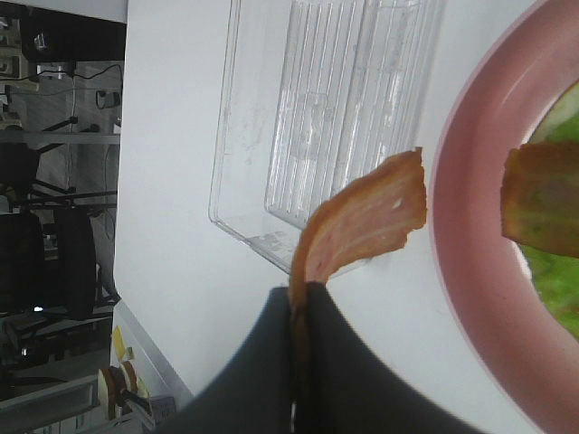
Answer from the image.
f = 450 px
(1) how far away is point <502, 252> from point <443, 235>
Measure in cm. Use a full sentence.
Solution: The real-world distance between point <443, 235> and point <502, 252> is approximately 2.8 cm.
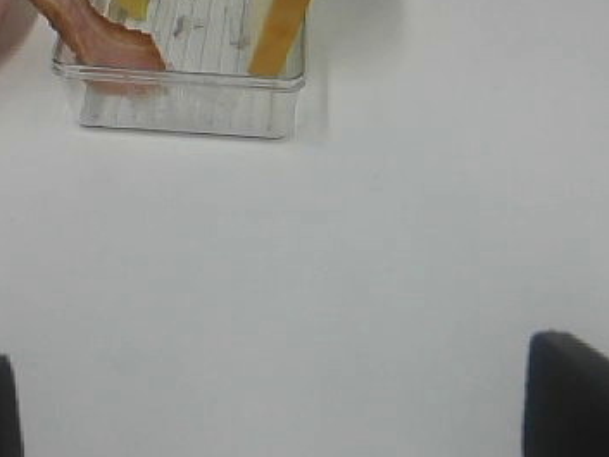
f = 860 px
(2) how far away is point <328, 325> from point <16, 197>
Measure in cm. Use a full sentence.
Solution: The real-world distance between point <16, 197> and point <328, 325> is approximately 17.4 cm.
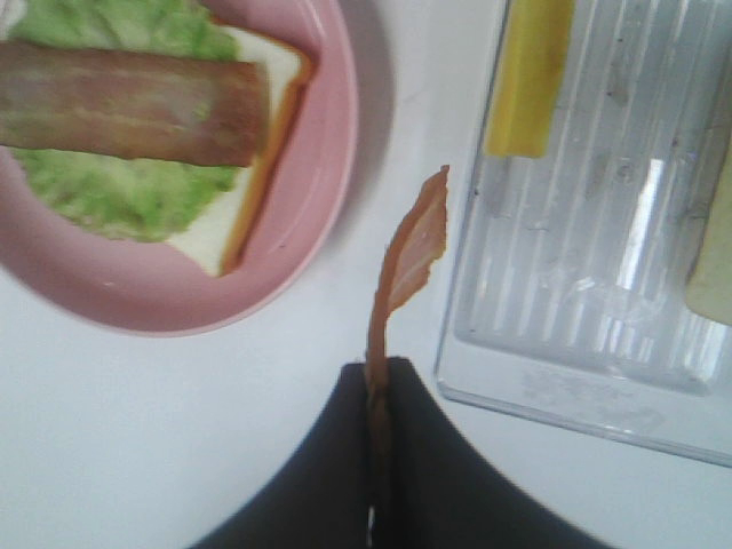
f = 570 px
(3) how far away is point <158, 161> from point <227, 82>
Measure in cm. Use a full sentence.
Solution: The real-world distance between point <227, 82> and point <158, 161> is approximately 4.8 cm.
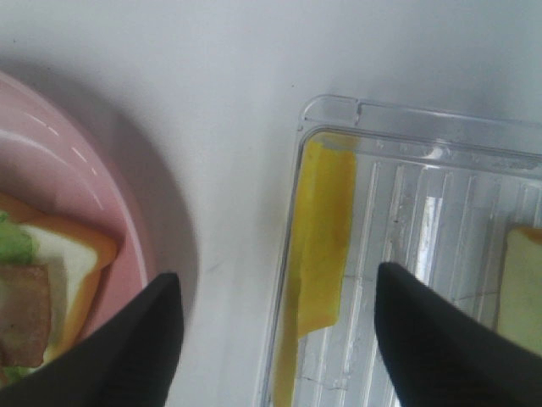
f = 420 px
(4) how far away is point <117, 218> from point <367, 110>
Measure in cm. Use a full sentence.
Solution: The real-world distance between point <367, 110> and point <117, 218> is approximately 11.7 cm.
